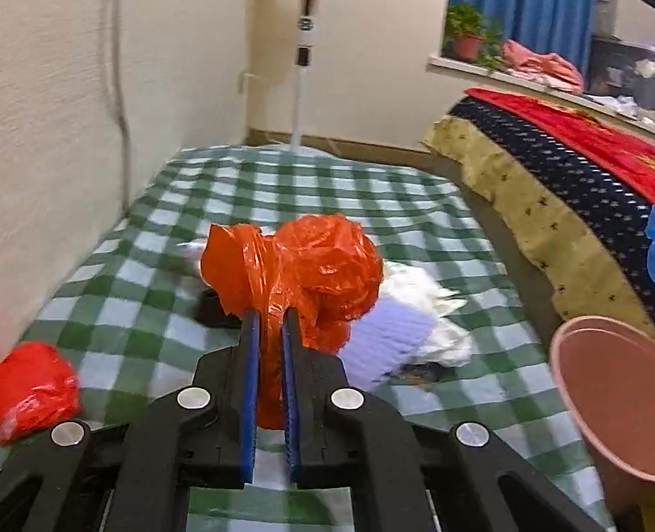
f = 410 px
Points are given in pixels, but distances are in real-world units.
As the crow flies, the spot at (x=501, y=49) to the spot at (x=299, y=353) is 2.233 metres.
The distance between the lens and the spot at (x=299, y=353) is 0.096 metres.
In the real scene, the spot at (x=328, y=51) and the spot at (x=186, y=448) are separated by 1.644 metres, point to point.
Relative to the spot at (x=37, y=221), the spot at (x=78, y=255) is further back by 0.081 metres.
The distance of the spot at (x=78, y=255) from the spot at (x=37, y=221) is about 0.086 metres.
The spot at (x=328, y=51) is at a depth of 1.454 metres.
